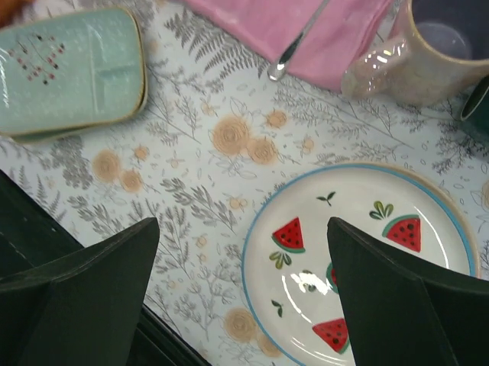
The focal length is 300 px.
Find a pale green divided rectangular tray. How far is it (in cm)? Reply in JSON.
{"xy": [72, 68], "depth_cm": 36.8}
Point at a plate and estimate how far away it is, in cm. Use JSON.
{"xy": [387, 201], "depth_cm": 28.0}
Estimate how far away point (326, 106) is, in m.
0.320
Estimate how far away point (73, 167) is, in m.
0.400
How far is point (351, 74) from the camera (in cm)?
23.8
